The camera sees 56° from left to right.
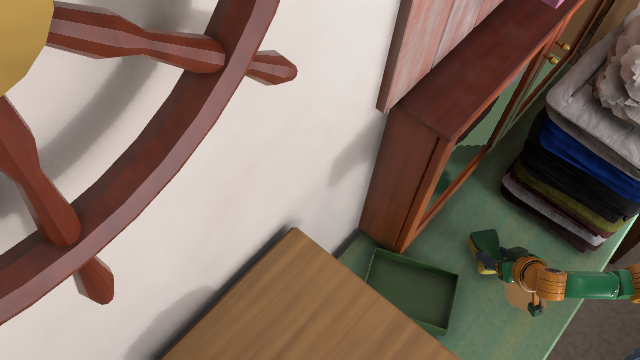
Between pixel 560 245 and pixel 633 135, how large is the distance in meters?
0.359

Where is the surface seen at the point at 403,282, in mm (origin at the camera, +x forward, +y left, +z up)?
(1376, -189, -232)

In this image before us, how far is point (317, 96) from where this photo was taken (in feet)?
2.545

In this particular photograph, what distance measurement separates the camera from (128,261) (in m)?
0.642

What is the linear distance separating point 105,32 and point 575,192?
1.239m

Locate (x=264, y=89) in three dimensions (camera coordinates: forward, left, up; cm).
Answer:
(65.0, 5.9, 9.7)

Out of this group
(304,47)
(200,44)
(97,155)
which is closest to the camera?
(200,44)

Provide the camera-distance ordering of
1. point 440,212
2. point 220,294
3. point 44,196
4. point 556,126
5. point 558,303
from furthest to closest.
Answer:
point 440,212
point 558,303
point 556,126
point 220,294
point 44,196

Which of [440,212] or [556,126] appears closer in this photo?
[556,126]

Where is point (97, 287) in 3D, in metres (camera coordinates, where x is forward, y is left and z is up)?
(0.469, 0.172, -0.083)

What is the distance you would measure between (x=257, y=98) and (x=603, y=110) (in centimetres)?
86.7

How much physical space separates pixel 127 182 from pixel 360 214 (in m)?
0.994

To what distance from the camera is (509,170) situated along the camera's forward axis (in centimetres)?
154.8

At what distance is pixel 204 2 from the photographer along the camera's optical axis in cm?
48.1

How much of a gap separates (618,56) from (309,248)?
77.4 cm

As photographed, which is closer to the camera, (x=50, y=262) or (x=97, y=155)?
(x=50, y=262)

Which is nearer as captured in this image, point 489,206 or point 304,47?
point 304,47

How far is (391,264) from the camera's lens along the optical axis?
1398 mm

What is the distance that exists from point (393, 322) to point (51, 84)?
25.32 inches

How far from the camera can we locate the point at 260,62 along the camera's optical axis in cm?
46.7

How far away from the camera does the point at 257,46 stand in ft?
1.406

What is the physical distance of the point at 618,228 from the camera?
1.352m

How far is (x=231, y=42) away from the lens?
0.415m
